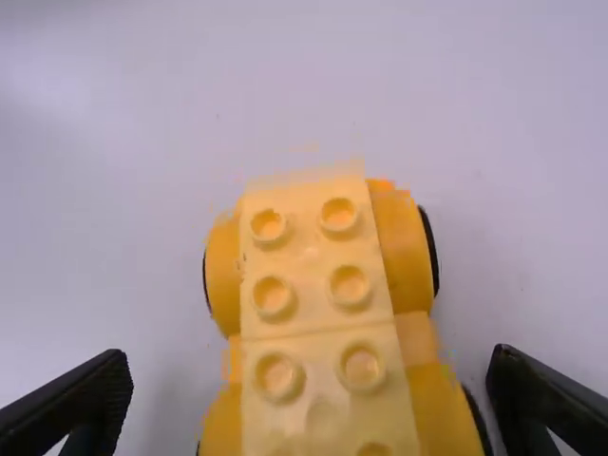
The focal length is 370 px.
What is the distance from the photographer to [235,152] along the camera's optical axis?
0.155 metres

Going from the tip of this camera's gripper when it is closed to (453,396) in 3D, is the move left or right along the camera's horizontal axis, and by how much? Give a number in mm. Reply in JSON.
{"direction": "right", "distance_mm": 29}

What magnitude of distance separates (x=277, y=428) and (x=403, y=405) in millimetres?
23

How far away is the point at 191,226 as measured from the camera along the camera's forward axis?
142 millimetres

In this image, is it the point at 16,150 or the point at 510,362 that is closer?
the point at 510,362

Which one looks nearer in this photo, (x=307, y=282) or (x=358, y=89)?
(x=307, y=282)

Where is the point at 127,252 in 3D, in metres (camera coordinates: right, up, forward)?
(-0.068, -0.008, 0.141)

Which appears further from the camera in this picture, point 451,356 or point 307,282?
point 451,356

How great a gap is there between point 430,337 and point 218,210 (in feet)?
0.297

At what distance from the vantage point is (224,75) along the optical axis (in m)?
0.180

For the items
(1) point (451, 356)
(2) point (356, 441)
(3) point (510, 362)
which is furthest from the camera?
(1) point (451, 356)

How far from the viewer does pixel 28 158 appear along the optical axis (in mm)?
178

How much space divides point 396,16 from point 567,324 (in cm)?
15.2

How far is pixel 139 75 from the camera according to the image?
0.192 m

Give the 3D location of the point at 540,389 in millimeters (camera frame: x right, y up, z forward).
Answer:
(47, -31, 74)

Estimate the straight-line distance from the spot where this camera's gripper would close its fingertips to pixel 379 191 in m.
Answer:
0.049

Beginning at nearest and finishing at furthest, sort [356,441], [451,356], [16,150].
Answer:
[356,441], [451,356], [16,150]

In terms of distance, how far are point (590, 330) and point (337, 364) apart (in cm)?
7.9

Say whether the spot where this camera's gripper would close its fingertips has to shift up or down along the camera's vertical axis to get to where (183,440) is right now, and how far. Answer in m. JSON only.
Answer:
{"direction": "down", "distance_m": 0.025}

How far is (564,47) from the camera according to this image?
150mm

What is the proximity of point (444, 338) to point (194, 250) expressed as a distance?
89 millimetres

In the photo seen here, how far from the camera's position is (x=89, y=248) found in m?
0.146

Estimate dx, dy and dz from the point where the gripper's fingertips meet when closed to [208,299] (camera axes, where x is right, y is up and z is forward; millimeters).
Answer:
(-25, 18, 1)

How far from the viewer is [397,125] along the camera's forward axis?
0.480ft

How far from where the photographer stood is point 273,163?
0.149m

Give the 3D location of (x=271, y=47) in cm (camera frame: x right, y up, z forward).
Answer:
(-1.7, 9.1, 18.3)

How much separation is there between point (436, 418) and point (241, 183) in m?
0.106
